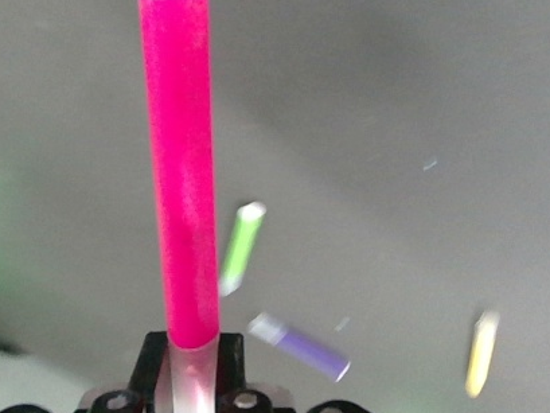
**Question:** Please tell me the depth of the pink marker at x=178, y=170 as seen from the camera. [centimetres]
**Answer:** The pink marker at x=178, y=170 sits about 12.2 cm away.

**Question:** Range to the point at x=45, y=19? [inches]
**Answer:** I'd estimate 12.9 in.

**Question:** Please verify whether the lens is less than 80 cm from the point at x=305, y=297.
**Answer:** Yep

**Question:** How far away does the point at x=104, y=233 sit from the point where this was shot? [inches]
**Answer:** Maybe 20.0 in.

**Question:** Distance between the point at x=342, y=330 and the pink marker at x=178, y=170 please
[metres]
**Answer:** Looks like 0.483 m.

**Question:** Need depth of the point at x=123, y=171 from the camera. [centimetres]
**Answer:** 43.1 cm or so.

